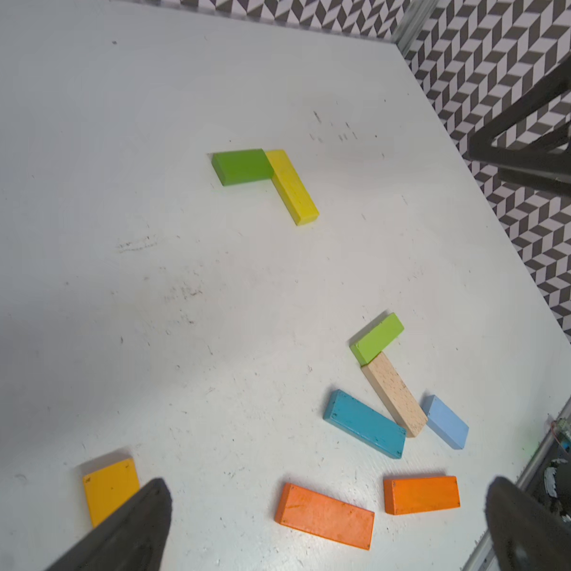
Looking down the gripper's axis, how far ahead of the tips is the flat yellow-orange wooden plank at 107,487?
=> 7.7 cm.
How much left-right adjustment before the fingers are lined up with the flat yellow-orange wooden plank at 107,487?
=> 13.8 cm to the left.
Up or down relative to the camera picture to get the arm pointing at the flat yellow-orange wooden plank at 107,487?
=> Down.
